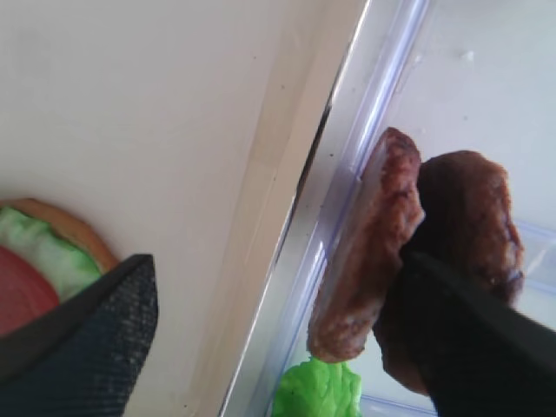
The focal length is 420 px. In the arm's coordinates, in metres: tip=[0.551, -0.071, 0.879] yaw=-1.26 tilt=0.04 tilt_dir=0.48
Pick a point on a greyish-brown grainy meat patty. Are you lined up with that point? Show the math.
Greyish-brown grainy meat patty: at (467, 230)
Spot straight below the gripper: (279, 185)
Offset right in the picture ≈ 0.058 m
Offset up in the picture ≈ 0.011 m (measured in the arm's xy plane; from this camera angle, the point appears below the landing spot)
Picture right, in the arm's axes = (cos(yaw), sin(yaw)) = (cos(-1.26), sin(-1.26)) = (0.306, -0.952)
Picture up, in the arm's axes = (-sin(yaw), cos(yaw)) = (0.952, 0.306)
Move = offset right * picture right + offset up * picture up = 0.058 * (0.306, -0.952) + 0.011 * (0.952, 0.306) = (0.028, -0.052) m
New position = tip + move = (0.551, -0.071) + (0.028, -0.052) = (0.579, -0.123) m
Length of the move = sqrt(0.028^2 + (-0.052)^2) = 0.059 m
Lined up (within 0.02 m)? 0.059 >= 0.02, so no
